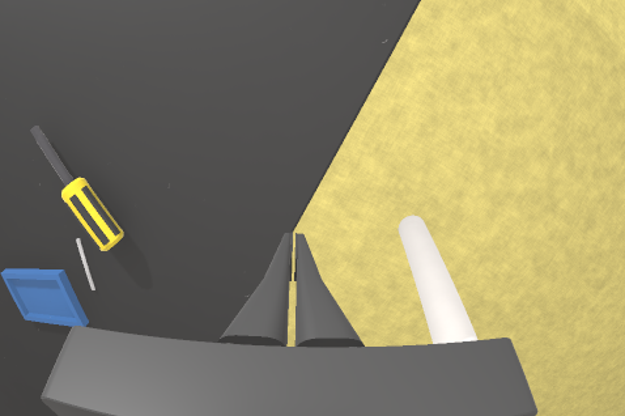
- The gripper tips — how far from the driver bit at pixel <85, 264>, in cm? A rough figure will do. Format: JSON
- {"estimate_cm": 26}
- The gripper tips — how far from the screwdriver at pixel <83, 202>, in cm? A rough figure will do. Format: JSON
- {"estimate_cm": 20}
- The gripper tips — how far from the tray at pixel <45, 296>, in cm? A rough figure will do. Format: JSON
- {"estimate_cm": 35}
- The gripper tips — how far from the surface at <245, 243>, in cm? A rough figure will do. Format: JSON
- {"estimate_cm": 13}
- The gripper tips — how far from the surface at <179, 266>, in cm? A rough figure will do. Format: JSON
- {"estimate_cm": 18}
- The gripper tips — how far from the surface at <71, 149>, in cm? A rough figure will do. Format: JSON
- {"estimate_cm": 23}
